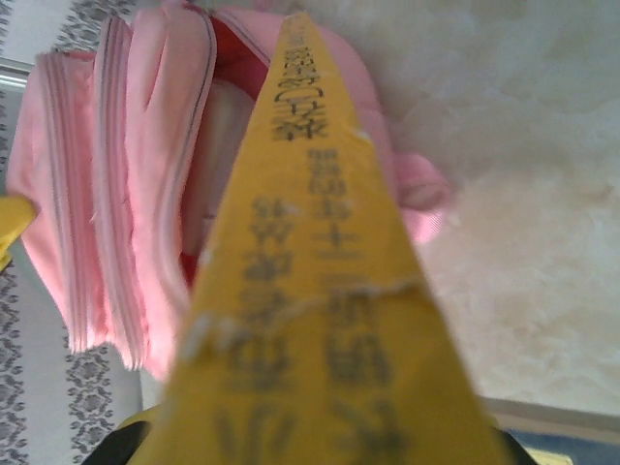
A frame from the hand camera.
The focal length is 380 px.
Which sits further from the lens, the surface at (43, 429) or the surface at (115, 141)?
The surface at (43, 429), I'd say.
From the camera's point of view, is the surface at (596, 443) more than 16 centimetres away? Answer yes or no.
yes
Estimate how far the surface at (565, 81) lies from the surface at (586, 281) in the physical scene.
11 centimetres or so.
Work out how far the surface at (596, 443) is from the surface at (115, 141).
Looks like 32 centimetres.
So how far away from us is the surface at (586, 281) in this picture?
It's 21 centimetres away.
